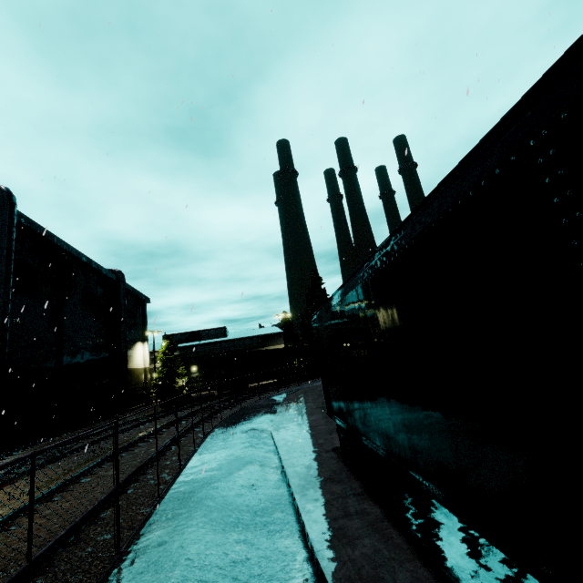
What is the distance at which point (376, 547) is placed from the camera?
12.5 feet

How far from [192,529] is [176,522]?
0.60 metres

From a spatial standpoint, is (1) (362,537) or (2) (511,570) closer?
(2) (511,570)

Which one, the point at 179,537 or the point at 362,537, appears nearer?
the point at 362,537

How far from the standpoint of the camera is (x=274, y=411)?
17.7m

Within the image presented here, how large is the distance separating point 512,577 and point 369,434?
2.22 meters

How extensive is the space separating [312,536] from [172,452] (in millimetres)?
8037

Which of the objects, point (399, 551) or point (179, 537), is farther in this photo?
point (179, 537)

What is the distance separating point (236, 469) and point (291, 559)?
13.1 feet

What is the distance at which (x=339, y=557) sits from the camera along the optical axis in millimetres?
3764

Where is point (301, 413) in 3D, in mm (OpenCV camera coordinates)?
(463, 5893, 14125)

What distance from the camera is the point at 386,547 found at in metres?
3.79

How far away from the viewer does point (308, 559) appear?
4.51m

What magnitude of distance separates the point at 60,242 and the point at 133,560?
2780 cm

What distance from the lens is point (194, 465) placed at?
29.8 ft

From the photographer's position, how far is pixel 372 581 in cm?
328

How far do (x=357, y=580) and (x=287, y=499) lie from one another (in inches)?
143

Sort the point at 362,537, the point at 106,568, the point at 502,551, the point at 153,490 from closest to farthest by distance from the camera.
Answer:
the point at 502,551, the point at 362,537, the point at 106,568, the point at 153,490

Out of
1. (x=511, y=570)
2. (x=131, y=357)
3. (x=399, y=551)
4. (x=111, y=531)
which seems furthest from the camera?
(x=131, y=357)

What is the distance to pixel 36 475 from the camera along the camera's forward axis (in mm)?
10453

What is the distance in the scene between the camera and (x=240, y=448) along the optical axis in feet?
33.5

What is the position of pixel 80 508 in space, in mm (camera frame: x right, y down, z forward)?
(-4858, 5005, 6715)

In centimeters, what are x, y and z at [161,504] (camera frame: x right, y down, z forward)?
(-296, 485, 664)
